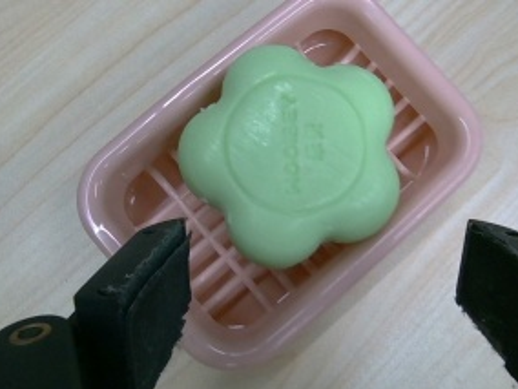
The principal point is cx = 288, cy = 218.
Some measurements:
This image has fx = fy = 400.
(1) What translation vector, in centimetres, points from the camera to the green flower-shaped soap? Axes: x right, y down, z forward.
Solution: (-0.1, -1.5, 10.7)
